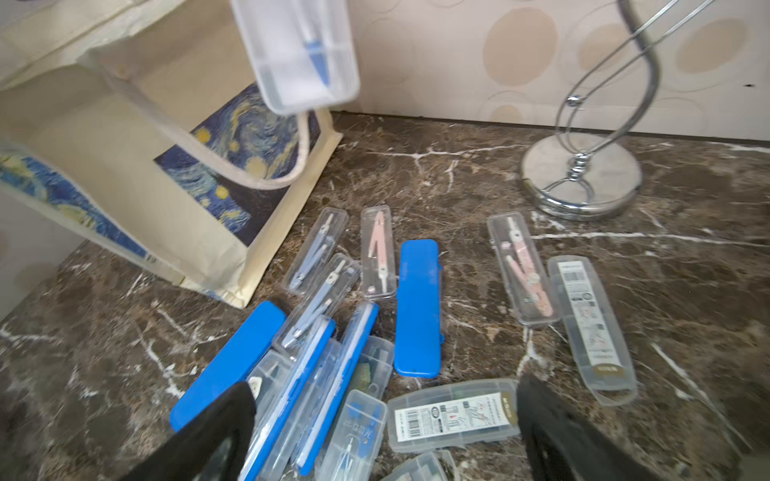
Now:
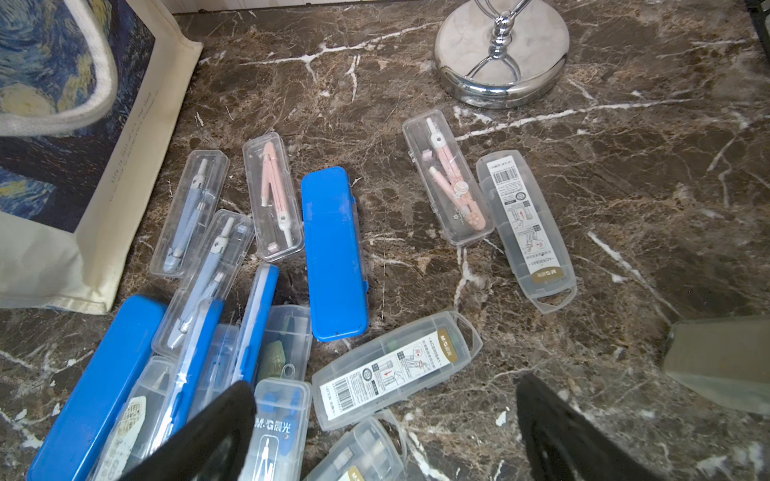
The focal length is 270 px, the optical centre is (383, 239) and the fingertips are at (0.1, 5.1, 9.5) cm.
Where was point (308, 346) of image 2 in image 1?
[387, 375]
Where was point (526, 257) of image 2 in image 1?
[588, 349]
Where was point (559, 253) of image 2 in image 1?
[621, 355]
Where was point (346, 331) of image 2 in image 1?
[421, 371]
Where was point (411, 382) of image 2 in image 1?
[472, 431]
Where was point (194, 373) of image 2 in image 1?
[309, 368]
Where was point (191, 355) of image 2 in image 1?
[310, 354]
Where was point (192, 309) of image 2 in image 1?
[305, 321]
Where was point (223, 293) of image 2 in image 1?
[328, 315]
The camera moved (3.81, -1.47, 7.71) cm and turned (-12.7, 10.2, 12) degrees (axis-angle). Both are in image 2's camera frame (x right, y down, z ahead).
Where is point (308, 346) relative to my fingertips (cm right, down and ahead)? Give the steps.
Match in image 1: (387, 375)
Lens distortion: small
Corrected for the turn = (387, 375) rotated by (12.7, -10.2, -12) degrees = (361, 309)
Parallax in x = 361 - 308 = 53 px
Pixels from centre = 361 - 383 = -22 px
Depth = (focal length * move right - pixels from centre * move ahead) / parallax = (270 * 3.81 - (-22) * 7.71) / 53 = (1028.7 - (-169.62)) / 53 = 1198.32 / 53 = 22.6 cm
Right of the camera ~ -6.3 cm
Down from the camera ~ 8.4 cm
From the fingertips = (right, down, depth) - fingertips = (-6.3, 8.4, 22.6) - (0.1, 5.1, 9.5) = (-6.4, 3.3, 13.1) cm
Between the fingers? no
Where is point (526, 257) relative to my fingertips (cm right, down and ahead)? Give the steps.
Match in image 1: (588, 349)
Lens distortion: small, but non-square pixels can throw off triangulation
Depth by eye ~ 22.2 cm
Right of the camera = (x - centre x) * depth / focal length = (526 - 383) * 22.2 / 270 = 11.8 cm
Down from the camera = (y - centre y) * depth / focal length = (257 - 239) * 22.2 / 270 = 1.5 cm
From the fingertips = (right, down, depth) - fingertips = (11.8, 1.5, 22.2) - (0.1, 5.1, 9.5) = (11.7, -3.6, 12.7) cm
Between the fingers? no
